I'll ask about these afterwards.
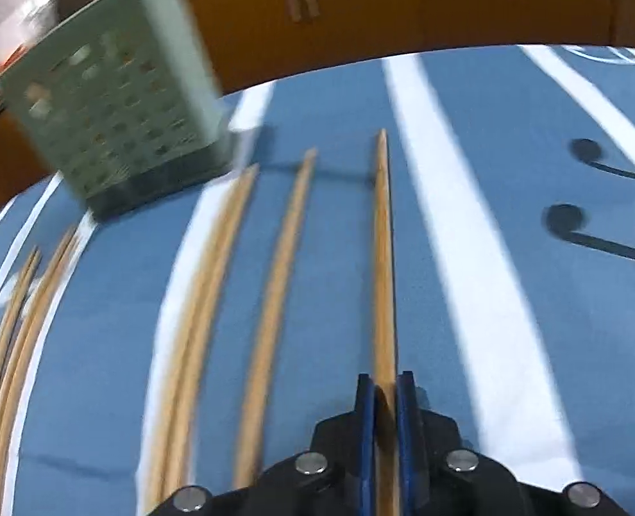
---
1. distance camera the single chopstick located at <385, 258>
164mm
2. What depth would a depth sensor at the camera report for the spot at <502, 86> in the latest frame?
252mm
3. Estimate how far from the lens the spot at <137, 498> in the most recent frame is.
126mm
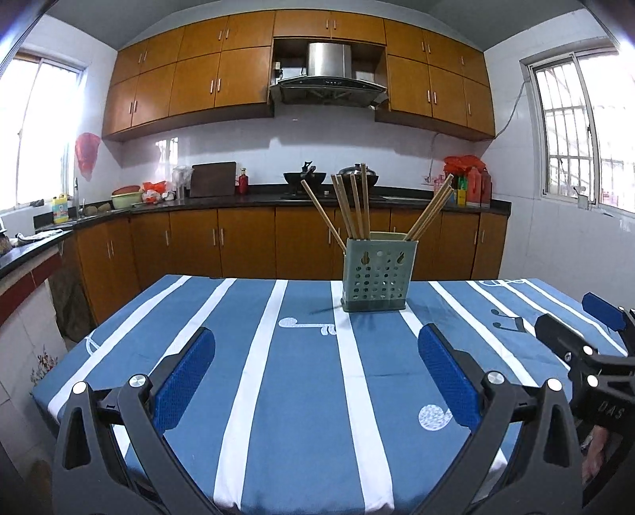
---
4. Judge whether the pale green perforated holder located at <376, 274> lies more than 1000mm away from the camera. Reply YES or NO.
NO
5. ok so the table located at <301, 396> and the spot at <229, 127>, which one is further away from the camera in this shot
the spot at <229, 127>
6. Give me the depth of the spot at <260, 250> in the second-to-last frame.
196mm
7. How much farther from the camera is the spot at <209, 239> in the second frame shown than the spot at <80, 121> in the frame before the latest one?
1315mm
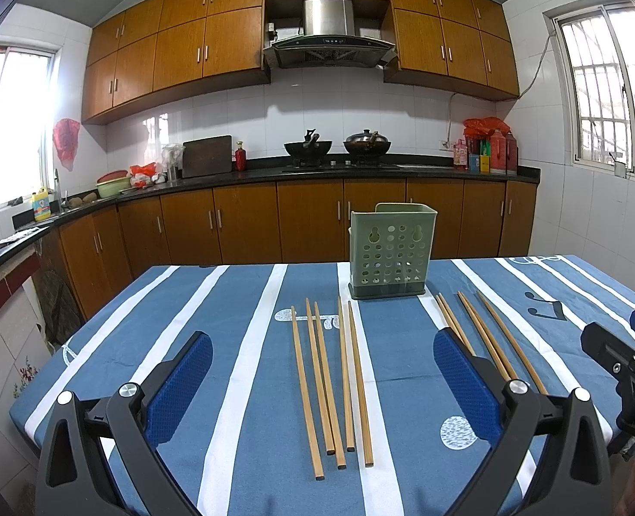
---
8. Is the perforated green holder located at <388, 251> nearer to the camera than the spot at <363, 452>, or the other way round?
the spot at <363, 452>
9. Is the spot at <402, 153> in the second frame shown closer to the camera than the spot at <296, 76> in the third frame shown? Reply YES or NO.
NO
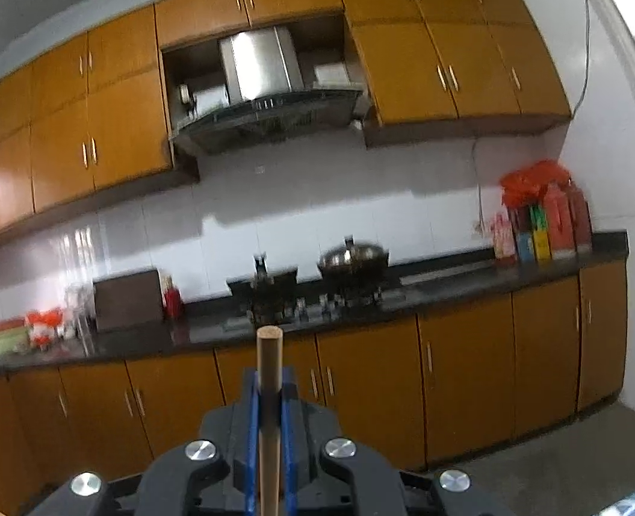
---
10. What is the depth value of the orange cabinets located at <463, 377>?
1319mm
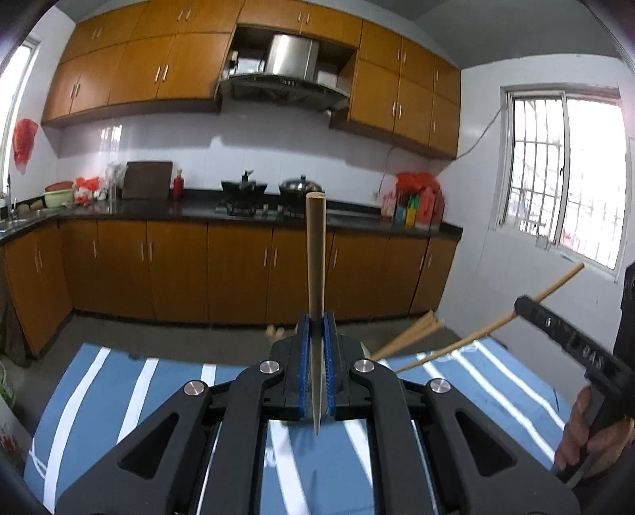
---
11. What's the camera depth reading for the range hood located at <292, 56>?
1263mm
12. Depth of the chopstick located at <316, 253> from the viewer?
97mm
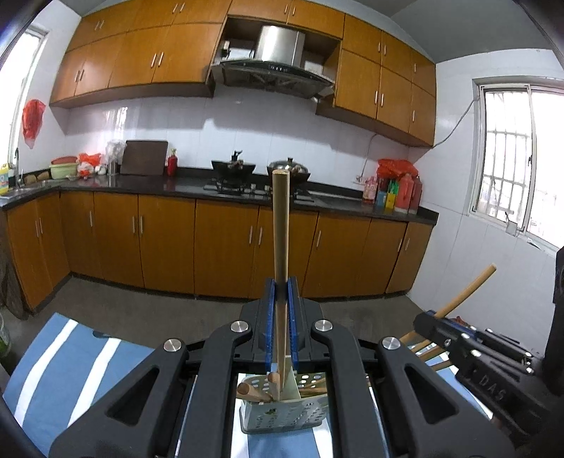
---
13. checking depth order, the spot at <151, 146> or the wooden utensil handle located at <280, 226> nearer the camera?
the wooden utensil handle located at <280, 226>
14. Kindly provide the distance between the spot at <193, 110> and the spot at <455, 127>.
2292mm
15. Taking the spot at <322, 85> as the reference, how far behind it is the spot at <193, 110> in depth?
216mm
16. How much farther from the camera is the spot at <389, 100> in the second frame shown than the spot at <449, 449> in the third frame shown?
1374mm
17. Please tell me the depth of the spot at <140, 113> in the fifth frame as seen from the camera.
1242mm
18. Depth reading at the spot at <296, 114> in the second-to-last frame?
1712mm
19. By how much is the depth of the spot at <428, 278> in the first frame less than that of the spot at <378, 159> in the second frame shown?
1851mm
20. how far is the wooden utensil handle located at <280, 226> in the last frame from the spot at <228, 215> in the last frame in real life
1211mm
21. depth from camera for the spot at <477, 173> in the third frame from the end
1877mm
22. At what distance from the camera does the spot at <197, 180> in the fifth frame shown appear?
1652mm
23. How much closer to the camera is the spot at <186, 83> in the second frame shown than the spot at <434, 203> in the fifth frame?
563mm
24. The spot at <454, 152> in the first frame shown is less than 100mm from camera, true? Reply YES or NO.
NO
